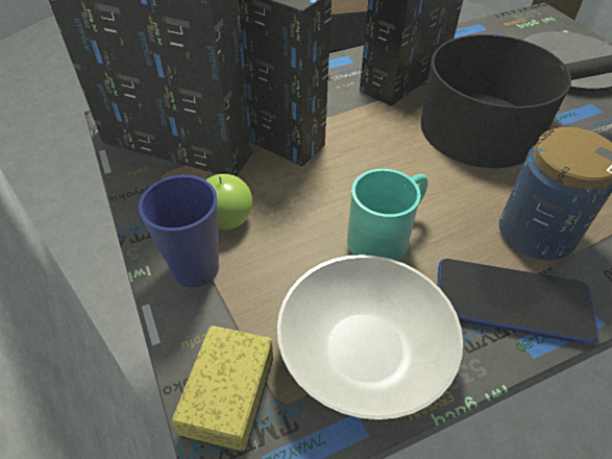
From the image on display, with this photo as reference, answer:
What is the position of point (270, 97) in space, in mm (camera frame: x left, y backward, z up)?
(43, -605, 159)

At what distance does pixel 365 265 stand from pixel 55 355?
49.1 cm

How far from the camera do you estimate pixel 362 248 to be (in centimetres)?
53.8

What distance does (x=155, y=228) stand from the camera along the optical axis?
17.58 inches

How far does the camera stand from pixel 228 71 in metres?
0.540

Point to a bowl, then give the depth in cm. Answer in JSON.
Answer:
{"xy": [369, 337], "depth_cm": 48.6}

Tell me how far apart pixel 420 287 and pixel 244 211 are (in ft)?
0.673

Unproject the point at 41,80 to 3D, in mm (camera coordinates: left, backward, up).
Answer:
(1302, -2455, 730)

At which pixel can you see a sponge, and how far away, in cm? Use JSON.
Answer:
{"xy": [224, 389], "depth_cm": 41.6}

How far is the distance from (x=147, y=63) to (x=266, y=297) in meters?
0.288

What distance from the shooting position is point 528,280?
52.7 cm

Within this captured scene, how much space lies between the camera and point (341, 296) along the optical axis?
50.8 centimetres

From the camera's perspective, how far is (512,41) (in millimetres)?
688

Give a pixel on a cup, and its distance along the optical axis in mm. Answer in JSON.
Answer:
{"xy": [189, 242], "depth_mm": 462}

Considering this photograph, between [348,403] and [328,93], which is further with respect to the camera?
[328,93]

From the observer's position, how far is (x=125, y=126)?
0.641 metres

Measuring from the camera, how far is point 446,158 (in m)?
0.667

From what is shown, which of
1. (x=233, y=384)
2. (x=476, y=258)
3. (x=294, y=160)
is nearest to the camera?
(x=233, y=384)

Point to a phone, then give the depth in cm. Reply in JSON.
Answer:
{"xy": [519, 300], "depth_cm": 51.0}

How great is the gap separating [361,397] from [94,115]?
484 mm

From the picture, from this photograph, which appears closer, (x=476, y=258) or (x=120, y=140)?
(x=476, y=258)
